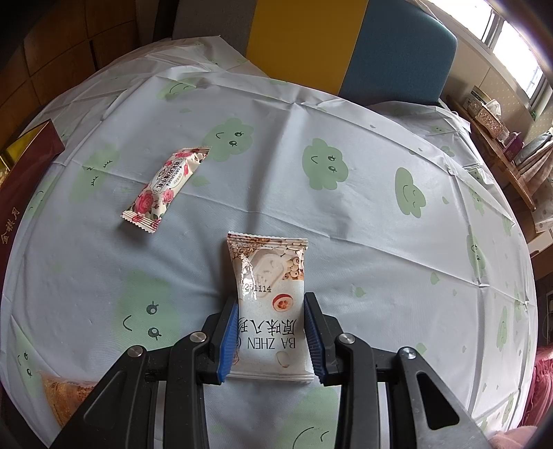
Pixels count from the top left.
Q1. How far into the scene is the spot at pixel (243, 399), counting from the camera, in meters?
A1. 0.094 m.

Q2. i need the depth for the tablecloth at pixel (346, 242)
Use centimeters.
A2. 14.8 cm.

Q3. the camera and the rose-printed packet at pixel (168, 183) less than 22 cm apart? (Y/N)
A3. Y.

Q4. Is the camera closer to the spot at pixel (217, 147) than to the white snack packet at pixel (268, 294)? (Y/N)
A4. N.

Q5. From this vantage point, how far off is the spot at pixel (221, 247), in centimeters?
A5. 13.3 cm.

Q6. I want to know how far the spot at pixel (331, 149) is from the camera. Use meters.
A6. 0.191 m.

